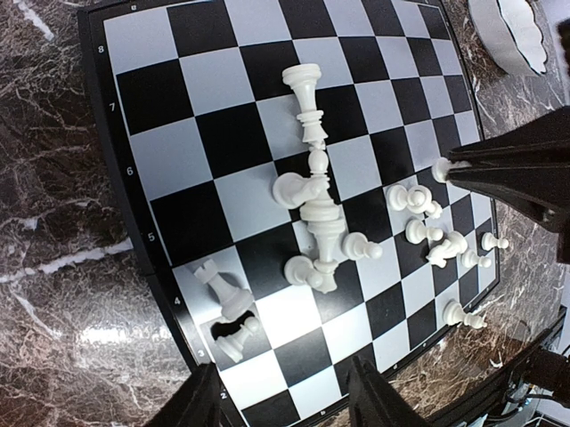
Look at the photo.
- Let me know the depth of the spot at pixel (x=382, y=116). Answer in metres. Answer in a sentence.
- Measured from the camera, the spot at pixel (x=382, y=116) is 0.17 metres away.
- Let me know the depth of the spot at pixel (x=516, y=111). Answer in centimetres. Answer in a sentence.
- The z-distance from the camera to the spot at pixel (x=516, y=111) is 28 centimetres.
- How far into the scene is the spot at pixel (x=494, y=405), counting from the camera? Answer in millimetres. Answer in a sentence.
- The camera is separated from the spot at pixel (x=494, y=405) by 321 millimetres.
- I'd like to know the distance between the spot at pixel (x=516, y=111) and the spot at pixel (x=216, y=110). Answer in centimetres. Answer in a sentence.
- The spot at pixel (x=216, y=110) lies at a distance from the spot at pixel (x=516, y=111) of about 35 centimetres.
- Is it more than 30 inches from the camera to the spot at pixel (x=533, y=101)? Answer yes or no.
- no
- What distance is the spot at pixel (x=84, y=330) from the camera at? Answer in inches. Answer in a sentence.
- Seen from the camera, the spot at pixel (x=84, y=330) lies at a depth of 5 inches.
